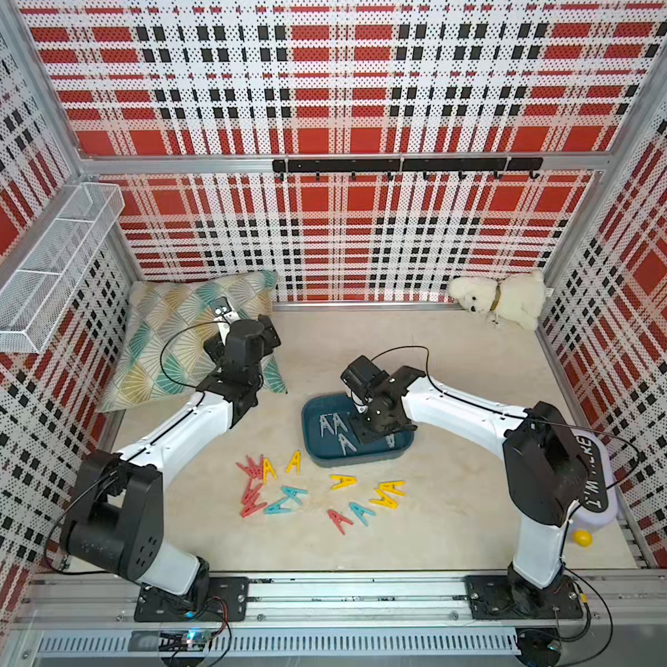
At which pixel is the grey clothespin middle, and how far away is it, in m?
(346, 443), 0.944 m
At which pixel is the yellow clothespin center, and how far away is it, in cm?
(344, 481), 89.0 cm
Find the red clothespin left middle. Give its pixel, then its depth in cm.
(249, 494), 86.9 cm
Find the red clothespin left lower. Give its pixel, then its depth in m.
(249, 506), 0.855 m
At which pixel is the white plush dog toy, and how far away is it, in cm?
(518, 299), 116.0 cm
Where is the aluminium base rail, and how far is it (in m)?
(614, 623), 0.663 m
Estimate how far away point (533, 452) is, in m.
0.481
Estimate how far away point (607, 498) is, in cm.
76.6
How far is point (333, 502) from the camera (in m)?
0.872
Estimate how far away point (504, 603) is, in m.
0.740
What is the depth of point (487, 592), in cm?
75.3
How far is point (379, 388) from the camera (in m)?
0.662
